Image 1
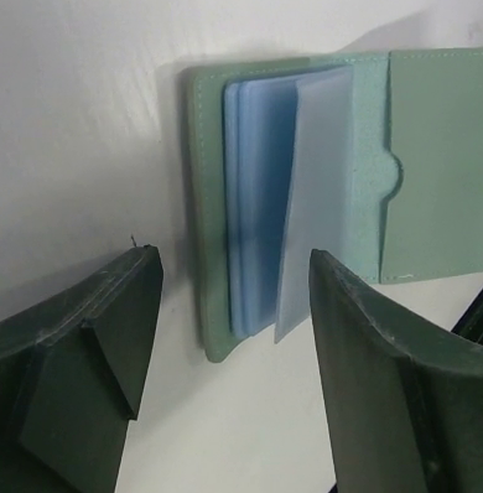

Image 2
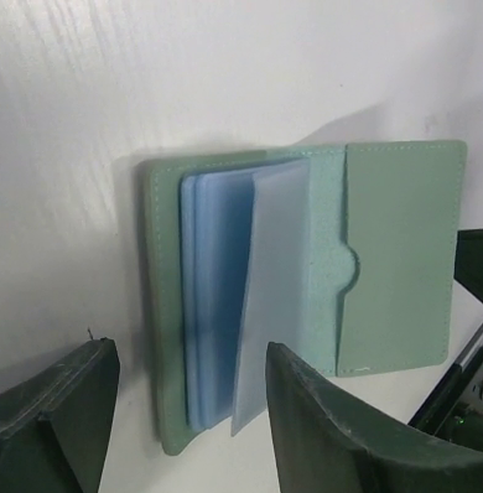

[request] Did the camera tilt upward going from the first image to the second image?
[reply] yes
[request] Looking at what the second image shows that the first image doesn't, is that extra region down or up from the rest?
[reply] up
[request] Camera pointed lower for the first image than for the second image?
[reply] yes
